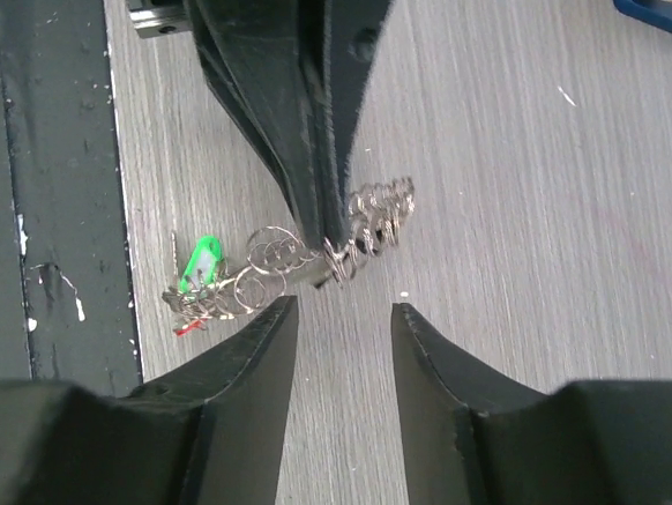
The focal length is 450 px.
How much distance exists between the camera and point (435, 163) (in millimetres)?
359

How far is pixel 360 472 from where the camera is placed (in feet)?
1.074

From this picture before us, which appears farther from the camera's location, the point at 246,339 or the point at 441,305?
the point at 441,305

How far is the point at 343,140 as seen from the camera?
14.1 cm

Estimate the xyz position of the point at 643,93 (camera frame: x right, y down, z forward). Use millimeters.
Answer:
(297, -154, 424)

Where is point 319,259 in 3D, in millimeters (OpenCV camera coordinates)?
(-6, 3, 179)

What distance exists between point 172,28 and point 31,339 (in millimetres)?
220

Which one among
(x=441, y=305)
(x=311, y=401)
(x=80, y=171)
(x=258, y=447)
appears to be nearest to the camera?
(x=258, y=447)

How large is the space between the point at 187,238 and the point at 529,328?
0.919 ft

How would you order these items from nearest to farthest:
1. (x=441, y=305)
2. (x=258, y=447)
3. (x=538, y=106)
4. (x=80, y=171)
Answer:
1. (x=258, y=447)
2. (x=80, y=171)
3. (x=441, y=305)
4. (x=538, y=106)

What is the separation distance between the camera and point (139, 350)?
294 mm

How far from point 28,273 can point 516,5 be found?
431 mm

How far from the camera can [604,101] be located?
0.410m

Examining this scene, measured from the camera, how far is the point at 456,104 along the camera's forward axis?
1.207 feet

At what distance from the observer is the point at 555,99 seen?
395 millimetres

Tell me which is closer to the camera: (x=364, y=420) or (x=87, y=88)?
(x=87, y=88)

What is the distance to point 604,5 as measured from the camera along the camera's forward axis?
0.417 metres

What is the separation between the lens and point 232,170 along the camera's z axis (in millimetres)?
317

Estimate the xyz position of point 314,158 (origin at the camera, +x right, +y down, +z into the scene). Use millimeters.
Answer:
(-7, -29, 142)

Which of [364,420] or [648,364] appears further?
[648,364]

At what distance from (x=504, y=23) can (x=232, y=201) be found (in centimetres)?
28.0

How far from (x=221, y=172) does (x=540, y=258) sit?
270 mm

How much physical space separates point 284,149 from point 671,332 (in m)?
0.448
